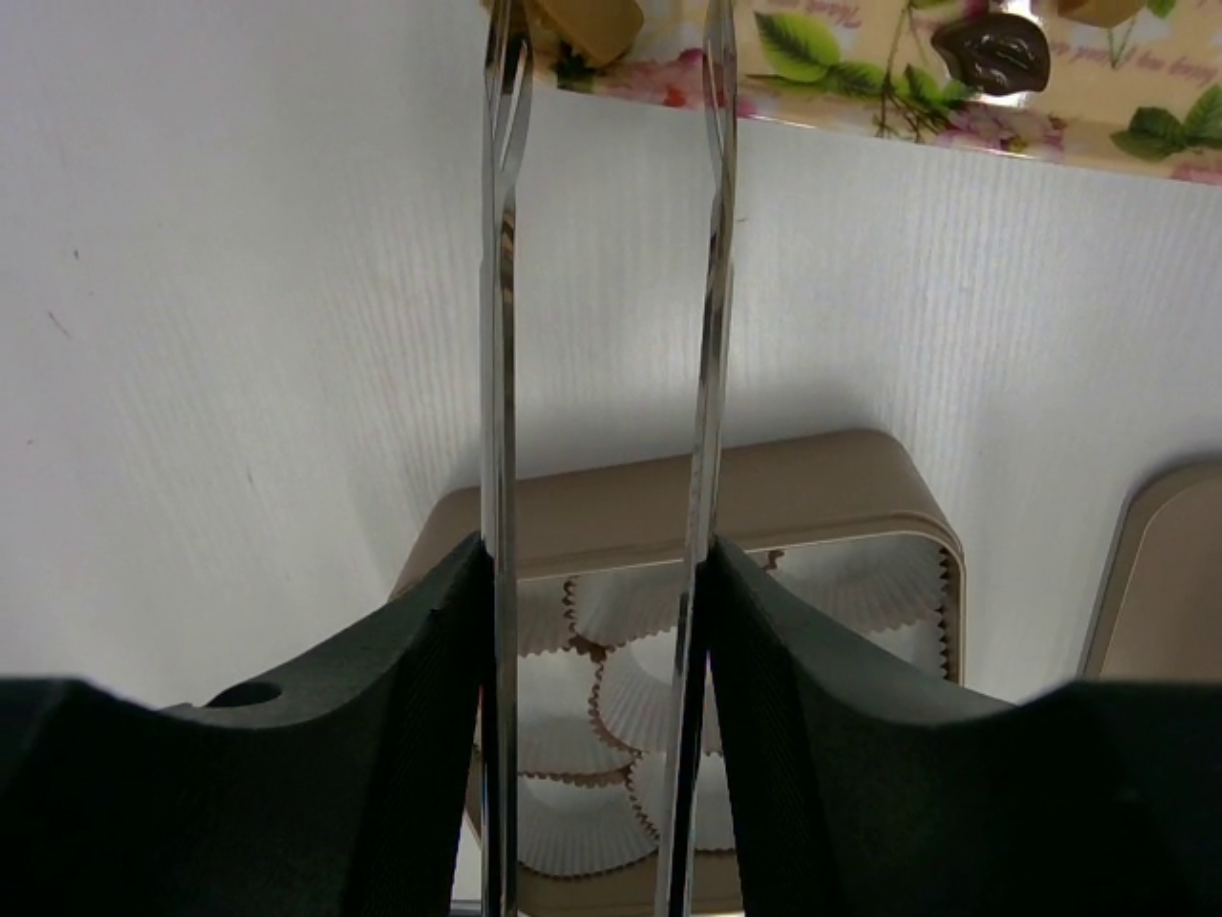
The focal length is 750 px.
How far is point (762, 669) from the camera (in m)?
0.090
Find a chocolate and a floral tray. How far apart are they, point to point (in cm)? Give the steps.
Chocolate: pixel (995, 52), depth: about 19.4 cm
Floral tray: pixel (1131, 104), depth: about 20.6 cm
Offset in the image plane: about 4.5 cm
Depth offset = 20.6 - 19.4 = 1.2 cm
Total distance = sqrt(offset in the image plane^2 + depth offset^2) = sqrt(4.5^2 + 1.2^2) = 4.7 cm
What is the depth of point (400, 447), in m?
0.275
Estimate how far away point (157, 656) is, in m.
0.333
